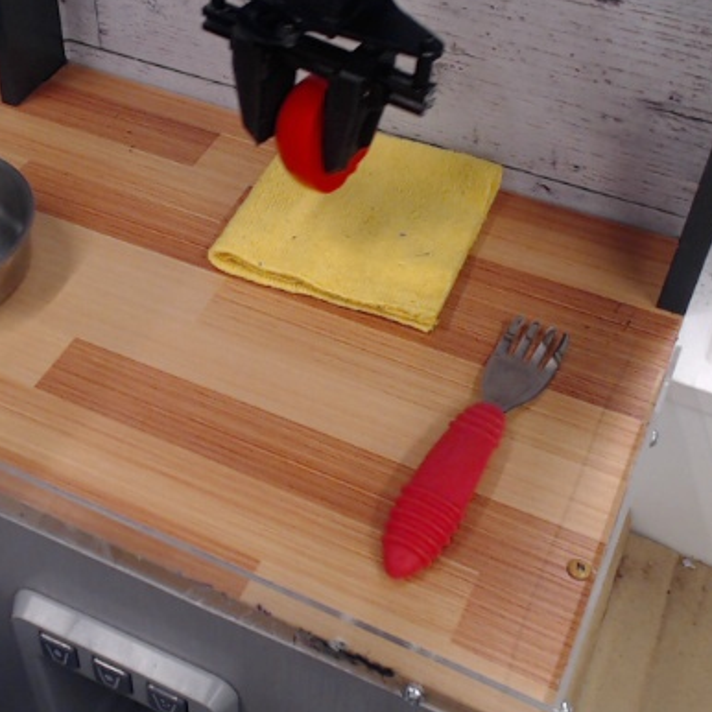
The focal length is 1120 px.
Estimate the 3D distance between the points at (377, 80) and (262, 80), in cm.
5.2
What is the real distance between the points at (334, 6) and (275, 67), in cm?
6.0
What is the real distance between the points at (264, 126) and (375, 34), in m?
0.08
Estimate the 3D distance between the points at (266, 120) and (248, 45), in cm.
4.2
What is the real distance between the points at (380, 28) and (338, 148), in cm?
5.2
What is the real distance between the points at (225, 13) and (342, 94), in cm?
6.2
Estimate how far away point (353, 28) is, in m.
0.41
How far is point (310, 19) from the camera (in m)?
0.41
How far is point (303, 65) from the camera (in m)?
0.44
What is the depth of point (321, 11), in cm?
40.9
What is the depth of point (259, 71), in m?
0.44
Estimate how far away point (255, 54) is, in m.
0.43
